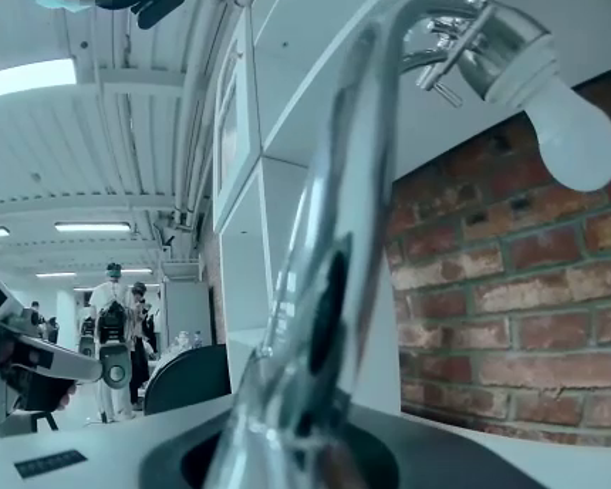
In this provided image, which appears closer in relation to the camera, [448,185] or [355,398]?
[355,398]

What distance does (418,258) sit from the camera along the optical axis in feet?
1.314

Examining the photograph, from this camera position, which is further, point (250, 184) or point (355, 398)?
point (250, 184)

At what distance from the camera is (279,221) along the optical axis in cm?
26.9

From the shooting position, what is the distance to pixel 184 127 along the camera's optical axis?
4.803ft

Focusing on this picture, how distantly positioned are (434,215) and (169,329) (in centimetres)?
247.1

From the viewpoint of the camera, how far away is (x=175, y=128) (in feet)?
6.127

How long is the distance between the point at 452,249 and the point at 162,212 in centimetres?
394.1

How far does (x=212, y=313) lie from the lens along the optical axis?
2.272m

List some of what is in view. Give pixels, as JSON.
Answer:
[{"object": "stem", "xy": [316, 282]}, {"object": "bulb", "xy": [577, 142]}]

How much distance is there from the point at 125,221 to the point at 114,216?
0.192m

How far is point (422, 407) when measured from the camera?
1.070 feet

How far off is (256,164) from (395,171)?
0.233 m

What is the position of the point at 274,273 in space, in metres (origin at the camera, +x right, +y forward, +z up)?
(-0.035, 0.243, -0.033)

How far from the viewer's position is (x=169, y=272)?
2.792m

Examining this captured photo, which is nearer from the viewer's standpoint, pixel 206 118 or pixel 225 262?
pixel 225 262

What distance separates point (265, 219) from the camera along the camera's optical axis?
0.869 ft

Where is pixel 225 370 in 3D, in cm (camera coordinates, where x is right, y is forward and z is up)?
(-19.6, 44.3, -30.6)
